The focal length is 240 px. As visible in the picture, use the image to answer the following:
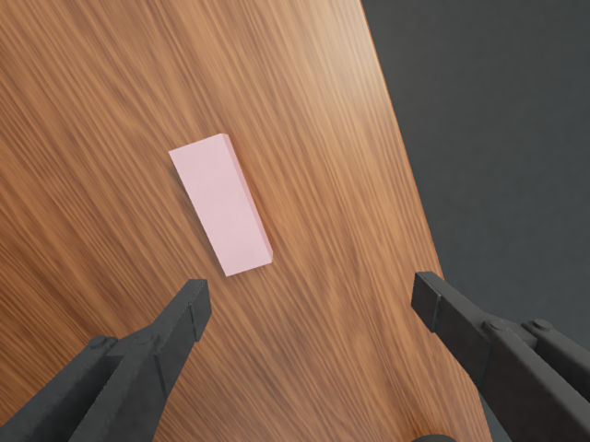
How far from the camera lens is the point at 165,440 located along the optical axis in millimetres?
321

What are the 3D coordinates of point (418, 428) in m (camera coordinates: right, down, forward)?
(0.170, 0.285, 0.334)

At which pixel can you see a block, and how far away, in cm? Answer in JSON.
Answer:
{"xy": [223, 203], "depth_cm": 20.8}

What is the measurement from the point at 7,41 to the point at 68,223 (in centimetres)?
14.6

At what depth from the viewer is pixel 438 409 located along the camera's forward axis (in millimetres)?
325

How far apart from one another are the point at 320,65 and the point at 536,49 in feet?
3.70

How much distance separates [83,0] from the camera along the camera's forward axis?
0.18 metres

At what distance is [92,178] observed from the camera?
0.719ft

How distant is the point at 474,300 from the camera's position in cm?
113.4

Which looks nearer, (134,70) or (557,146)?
(134,70)

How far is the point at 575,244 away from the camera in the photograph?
3.507 feet

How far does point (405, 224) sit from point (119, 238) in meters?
0.28

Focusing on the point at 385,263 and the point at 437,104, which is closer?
the point at 385,263

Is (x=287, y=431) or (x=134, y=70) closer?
(x=134, y=70)

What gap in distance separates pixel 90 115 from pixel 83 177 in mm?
55

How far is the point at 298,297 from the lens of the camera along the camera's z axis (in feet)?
0.87

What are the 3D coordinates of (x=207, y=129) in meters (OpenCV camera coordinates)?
(-0.075, -0.079, 0.211)

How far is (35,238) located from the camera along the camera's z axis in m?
0.23
